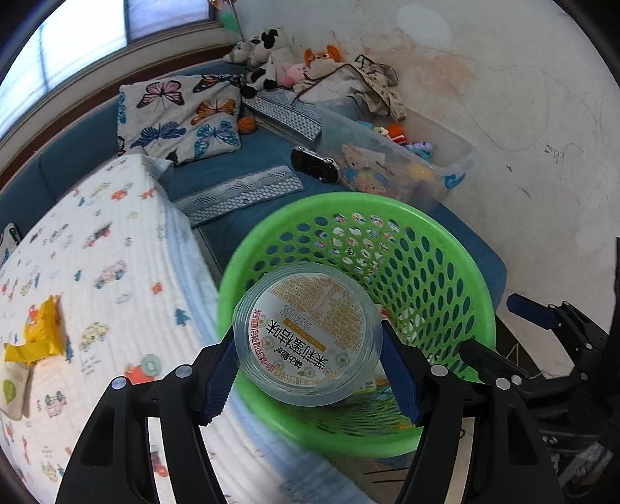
(1) Can you measure the car-print quilt seen at 116,248 to the green basket seen at 446,240? Tell me briefly.
Solution: approx 0.394 meters
(2) Camera distance of point 421,283? Tell me briefly.
Solution: Close to 0.299 meters.
(3) Estimate the distance from the camera to the car-print quilt seen at 116,248. Tell me briefly.
Solution: Maybe 0.219 meters.
